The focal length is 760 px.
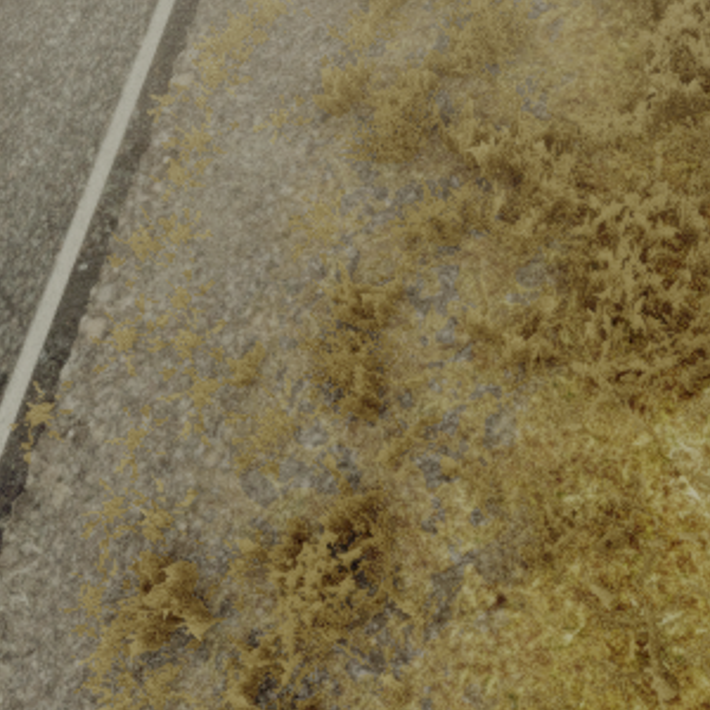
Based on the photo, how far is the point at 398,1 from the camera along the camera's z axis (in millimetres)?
5858

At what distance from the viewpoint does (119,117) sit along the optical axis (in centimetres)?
649

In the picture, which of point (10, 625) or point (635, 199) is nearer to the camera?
point (635, 199)

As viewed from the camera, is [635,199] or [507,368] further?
[507,368]

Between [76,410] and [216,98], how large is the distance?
9.15 feet

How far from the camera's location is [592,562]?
4156 millimetres

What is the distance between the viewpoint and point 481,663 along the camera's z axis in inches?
163

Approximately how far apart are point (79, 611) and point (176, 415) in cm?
137

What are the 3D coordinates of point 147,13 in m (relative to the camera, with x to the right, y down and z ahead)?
(-1.90, -3.18, 6.84)

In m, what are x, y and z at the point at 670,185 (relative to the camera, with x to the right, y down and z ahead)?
(2.02, -1.09, 4.68)

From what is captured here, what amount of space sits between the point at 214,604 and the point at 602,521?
2358 mm

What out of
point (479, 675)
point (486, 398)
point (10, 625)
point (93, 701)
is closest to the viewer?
point (479, 675)

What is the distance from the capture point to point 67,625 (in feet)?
16.9

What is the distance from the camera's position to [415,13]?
19.0 ft

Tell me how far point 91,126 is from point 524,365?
14.4 feet

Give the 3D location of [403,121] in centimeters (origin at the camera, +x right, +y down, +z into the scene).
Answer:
(33, -158, 497)

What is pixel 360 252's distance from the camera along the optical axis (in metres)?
5.21

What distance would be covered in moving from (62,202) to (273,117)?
1.94m

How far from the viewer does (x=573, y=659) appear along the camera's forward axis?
4032mm

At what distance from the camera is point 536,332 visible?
14.7 ft

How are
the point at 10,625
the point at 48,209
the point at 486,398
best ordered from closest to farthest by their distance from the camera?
the point at 486,398, the point at 10,625, the point at 48,209

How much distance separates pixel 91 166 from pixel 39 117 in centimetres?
96

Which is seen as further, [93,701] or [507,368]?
[93,701]
